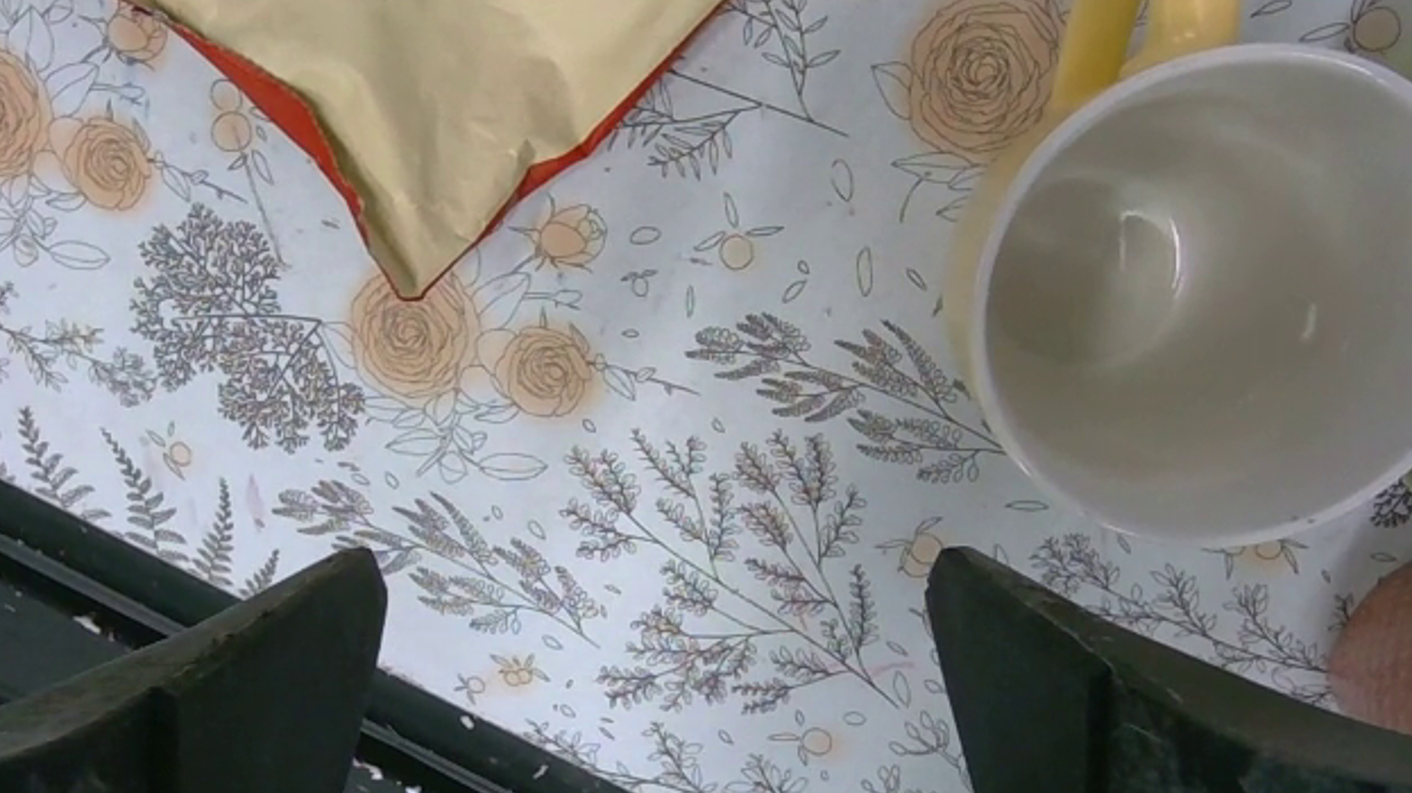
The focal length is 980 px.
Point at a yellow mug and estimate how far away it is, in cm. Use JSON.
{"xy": [1227, 279], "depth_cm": 23.0}
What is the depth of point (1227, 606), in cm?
26.7
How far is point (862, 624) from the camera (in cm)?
28.6
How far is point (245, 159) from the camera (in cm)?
28.4
